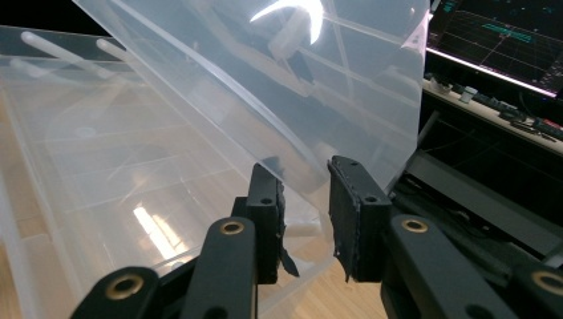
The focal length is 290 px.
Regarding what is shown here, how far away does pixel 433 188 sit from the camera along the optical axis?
1573 millimetres

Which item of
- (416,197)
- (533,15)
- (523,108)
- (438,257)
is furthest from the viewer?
(416,197)

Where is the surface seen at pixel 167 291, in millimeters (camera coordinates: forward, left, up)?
(62, 24, -29)

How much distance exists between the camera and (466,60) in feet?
4.47

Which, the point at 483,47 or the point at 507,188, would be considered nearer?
the point at 483,47

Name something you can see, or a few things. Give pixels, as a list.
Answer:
- clear box (286,11)

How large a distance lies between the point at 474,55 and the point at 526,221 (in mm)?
804

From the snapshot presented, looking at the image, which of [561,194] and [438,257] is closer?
[438,257]

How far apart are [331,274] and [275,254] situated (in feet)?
0.89

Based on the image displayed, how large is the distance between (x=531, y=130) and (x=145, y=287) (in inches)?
50.27

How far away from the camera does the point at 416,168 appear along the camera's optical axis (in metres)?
1.59

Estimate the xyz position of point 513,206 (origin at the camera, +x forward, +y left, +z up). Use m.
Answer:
(1.359, -1.103, -0.224)

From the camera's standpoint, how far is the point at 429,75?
133.7cm

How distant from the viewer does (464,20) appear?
132.7 cm

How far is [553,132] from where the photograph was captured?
106.4 centimetres

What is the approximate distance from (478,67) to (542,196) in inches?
30.83

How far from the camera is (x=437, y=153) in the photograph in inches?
67.89

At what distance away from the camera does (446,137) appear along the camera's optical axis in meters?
1.67
